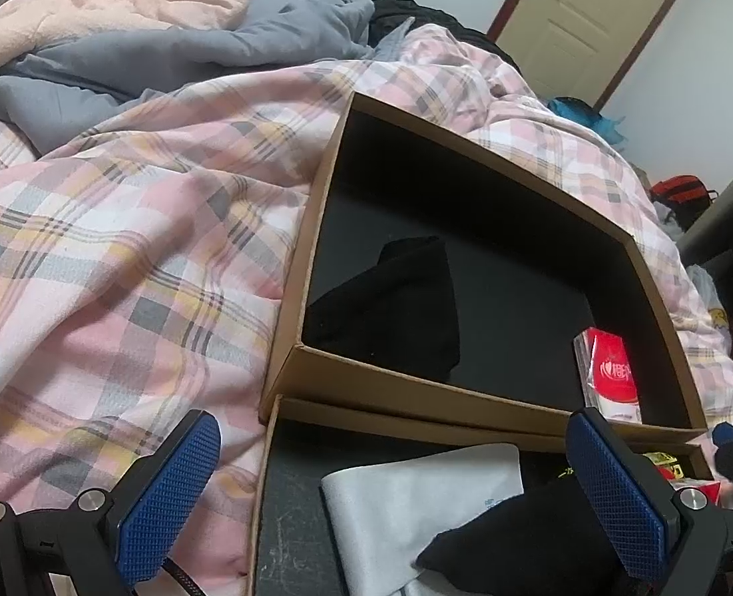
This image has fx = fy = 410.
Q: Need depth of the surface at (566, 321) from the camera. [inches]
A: 14.1 inches
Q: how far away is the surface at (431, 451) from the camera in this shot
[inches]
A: 7.8 inches
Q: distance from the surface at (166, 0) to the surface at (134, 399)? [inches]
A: 16.5 inches
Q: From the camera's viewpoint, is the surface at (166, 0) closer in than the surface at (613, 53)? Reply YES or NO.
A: YES
